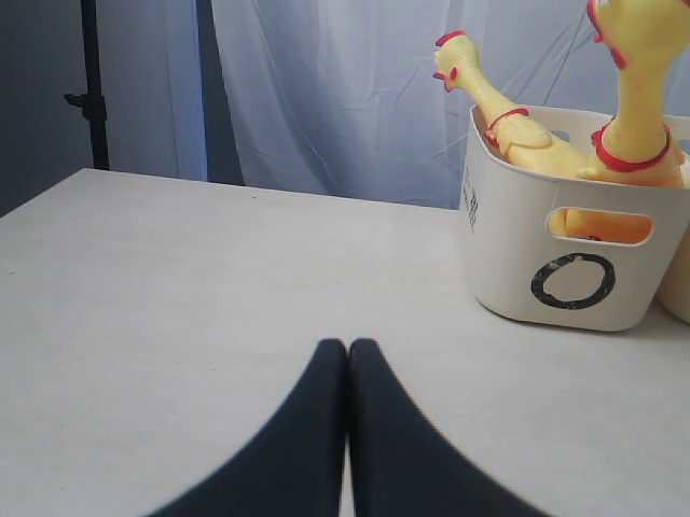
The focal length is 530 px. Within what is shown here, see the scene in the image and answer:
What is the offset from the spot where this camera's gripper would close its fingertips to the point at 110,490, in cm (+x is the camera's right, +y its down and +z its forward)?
(-13.6, 11.6, 18.9)

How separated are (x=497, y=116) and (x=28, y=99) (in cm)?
98.7

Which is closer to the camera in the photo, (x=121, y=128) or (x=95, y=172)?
(x=95, y=172)

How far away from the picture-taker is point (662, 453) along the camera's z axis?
0.36 m

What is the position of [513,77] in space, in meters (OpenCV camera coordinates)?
(0.242, -0.225, 0.761)

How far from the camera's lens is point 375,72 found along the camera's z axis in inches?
31.39

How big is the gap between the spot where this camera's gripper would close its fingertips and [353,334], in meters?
0.34

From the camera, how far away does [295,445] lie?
7.5 cm

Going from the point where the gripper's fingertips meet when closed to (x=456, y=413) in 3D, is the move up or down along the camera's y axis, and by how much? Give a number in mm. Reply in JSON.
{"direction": "down", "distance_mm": 96}

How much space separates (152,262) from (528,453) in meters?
0.38

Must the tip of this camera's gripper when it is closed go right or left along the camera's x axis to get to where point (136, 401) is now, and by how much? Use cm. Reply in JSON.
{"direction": "left", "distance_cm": 14.5}

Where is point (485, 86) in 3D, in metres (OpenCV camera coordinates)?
(0.158, -0.164, 0.592)

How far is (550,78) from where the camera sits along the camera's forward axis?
757 mm

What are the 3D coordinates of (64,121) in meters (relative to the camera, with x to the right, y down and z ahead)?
(-0.580, -0.235, 1.113)

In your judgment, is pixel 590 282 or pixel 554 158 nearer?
pixel 590 282

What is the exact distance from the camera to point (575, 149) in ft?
1.73

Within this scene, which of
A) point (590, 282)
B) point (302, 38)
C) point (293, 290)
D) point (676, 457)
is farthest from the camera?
point (302, 38)

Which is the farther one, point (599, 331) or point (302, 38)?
point (302, 38)

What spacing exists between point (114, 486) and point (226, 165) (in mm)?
790

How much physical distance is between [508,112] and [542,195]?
0.18 metres

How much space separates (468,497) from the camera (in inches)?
2.46

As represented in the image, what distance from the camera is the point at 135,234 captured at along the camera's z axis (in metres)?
0.58

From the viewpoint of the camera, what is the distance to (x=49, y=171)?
118.5cm

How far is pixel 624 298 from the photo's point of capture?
45.6cm

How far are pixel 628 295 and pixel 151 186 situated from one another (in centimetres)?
55.9

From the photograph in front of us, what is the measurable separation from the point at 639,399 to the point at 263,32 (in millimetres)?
723

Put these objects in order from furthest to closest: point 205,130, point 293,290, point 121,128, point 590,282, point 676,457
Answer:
point 121,128, point 205,130, point 293,290, point 590,282, point 676,457
